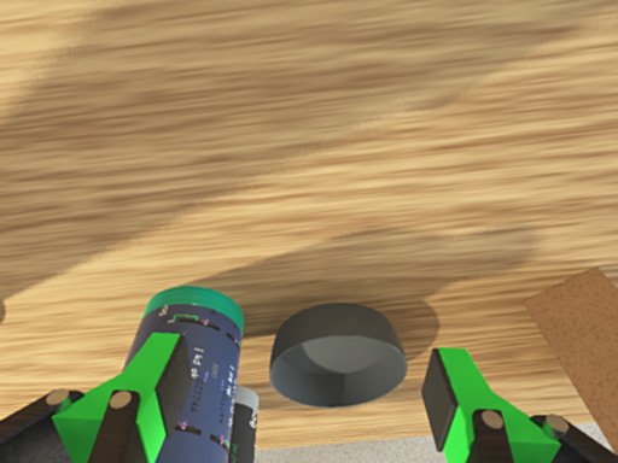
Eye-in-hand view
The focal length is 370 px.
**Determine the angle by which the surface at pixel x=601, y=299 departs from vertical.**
0°

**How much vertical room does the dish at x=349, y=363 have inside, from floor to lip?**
2.6 centimetres

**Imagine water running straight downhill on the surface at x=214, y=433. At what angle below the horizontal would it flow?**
90°

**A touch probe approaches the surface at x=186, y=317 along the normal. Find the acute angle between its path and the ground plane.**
0°

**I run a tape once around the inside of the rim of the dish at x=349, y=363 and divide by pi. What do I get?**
9.6 centimetres

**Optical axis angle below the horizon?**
50°

